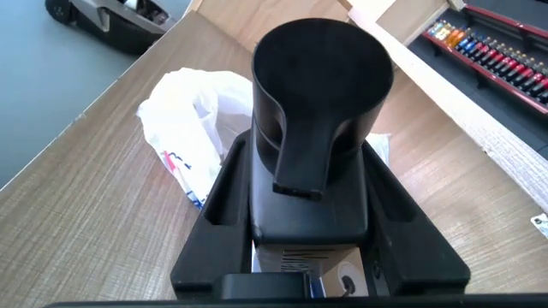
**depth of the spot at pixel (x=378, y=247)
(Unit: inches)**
Close to 3.2 in.

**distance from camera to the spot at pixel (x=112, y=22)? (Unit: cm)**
It's about 139.7 cm away.

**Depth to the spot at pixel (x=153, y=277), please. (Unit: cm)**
That's 23.4 cm.

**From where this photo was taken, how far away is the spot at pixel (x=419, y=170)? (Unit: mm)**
Its depth is about 482 mm.

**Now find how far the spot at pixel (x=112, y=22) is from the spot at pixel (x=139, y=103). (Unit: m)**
Close to 1.349 m.

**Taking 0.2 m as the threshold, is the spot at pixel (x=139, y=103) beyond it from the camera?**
yes

